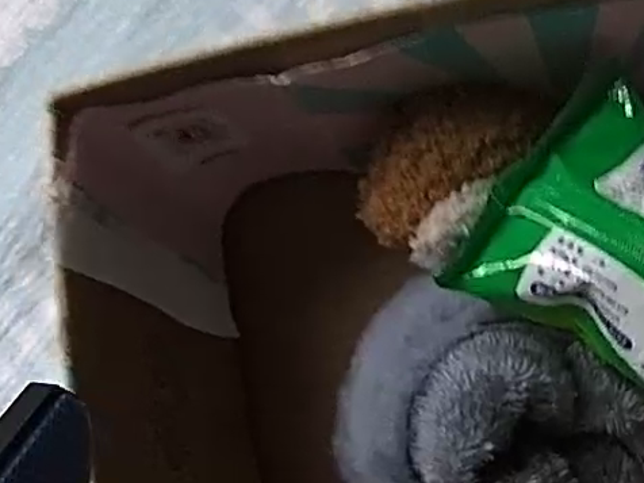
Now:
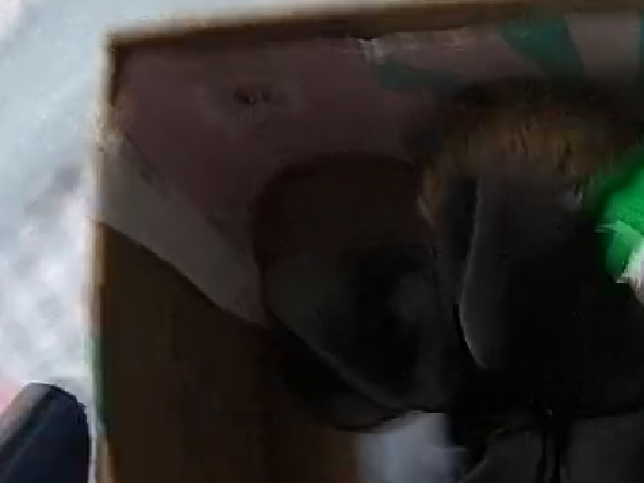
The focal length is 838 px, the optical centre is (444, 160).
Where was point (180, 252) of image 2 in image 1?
[147, 285]
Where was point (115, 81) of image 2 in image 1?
[60, 138]
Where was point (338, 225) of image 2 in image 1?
[300, 238]
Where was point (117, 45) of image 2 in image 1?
[57, 105]
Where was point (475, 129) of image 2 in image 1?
[397, 137]
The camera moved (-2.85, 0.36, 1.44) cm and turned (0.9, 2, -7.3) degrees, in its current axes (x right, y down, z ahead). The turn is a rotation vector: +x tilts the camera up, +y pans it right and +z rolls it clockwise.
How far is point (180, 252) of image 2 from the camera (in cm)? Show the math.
Same point in image 1: (147, 285)
Lens distortion: too large to triangulate
Depth ≈ 20.9 cm
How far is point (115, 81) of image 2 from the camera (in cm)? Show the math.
Same point in image 1: (60, 138)
Lens distortion: too large to triangulate
Depth ≈ 18.8 cm
